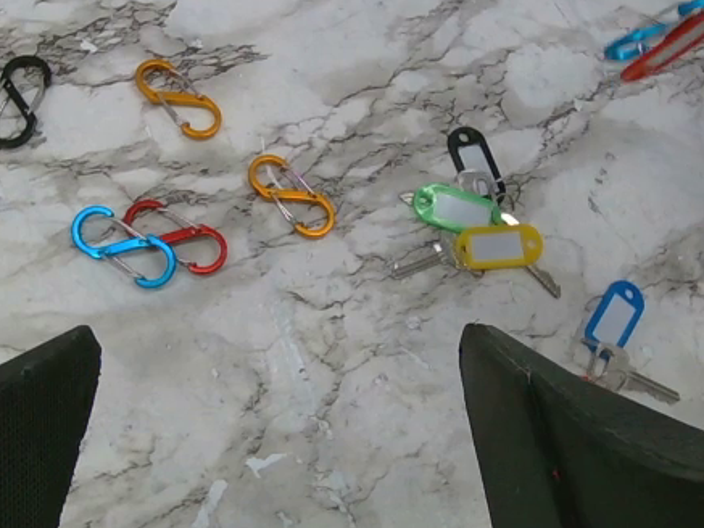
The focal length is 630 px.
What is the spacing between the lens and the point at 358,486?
0.280m

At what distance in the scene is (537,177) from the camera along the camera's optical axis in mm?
359

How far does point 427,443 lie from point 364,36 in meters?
0.224

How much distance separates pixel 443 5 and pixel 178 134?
0.183 m

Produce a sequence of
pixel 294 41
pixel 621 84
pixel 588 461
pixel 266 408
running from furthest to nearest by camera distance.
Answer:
pixel 621 84 > pixel 294 41 > pixel 266 408 > pixel 588 461

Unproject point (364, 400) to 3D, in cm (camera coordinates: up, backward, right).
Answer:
(-6.3, -29.4, 0.6)

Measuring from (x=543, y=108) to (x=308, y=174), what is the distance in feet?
0.497

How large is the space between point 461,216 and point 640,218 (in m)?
0.113

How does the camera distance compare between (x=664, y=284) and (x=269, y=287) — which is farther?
(x=664, y=284)

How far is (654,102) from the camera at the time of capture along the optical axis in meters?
0.401

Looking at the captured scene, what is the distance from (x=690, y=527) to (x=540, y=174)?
1.028ft

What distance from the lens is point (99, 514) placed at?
0.249m

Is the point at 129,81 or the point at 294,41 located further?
the point at 294,41

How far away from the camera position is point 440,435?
29.8 centimetres

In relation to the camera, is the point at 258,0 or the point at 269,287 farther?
the point at 258,0

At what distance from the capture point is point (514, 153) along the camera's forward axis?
360 mm

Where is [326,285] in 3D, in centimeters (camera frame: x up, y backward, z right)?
(-1.0, -30.6, -1.3)

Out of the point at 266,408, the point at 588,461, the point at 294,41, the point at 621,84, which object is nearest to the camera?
the point at 588,461

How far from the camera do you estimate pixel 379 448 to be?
0.946 feet

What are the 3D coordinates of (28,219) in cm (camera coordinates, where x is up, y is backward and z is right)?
(2.0, -27.8, -14.8)

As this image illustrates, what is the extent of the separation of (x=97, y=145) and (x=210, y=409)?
0.452 ft

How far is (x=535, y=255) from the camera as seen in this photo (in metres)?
0.336

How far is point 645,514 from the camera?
0.241 feet
